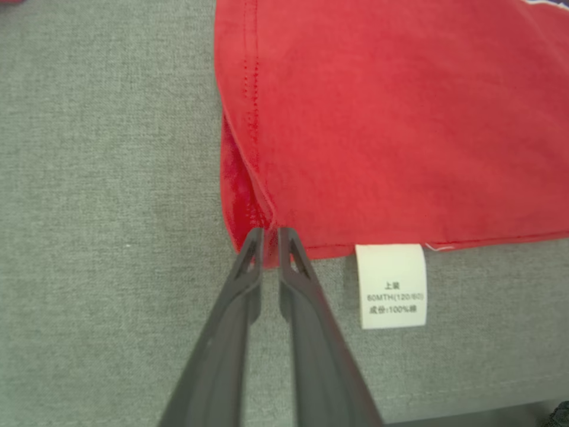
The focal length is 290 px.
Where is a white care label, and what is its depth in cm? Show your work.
Position in the image: (390, 263)
Edge pixels: (389, 245), (395, 327)
Size in pixels = sqrt((395 - 389)**2 + (327 - 245)**2) = 82 px
Physical size ~ 3.0 cm
Depth = focal length * physical size / size in pixels = 290 * 3.0 / 82 = 10.6 cm
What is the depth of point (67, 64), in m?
0.119
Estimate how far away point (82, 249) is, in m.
0.111
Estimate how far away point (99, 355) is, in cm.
11.0
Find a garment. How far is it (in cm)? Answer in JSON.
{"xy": [435, 119], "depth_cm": 12.2}
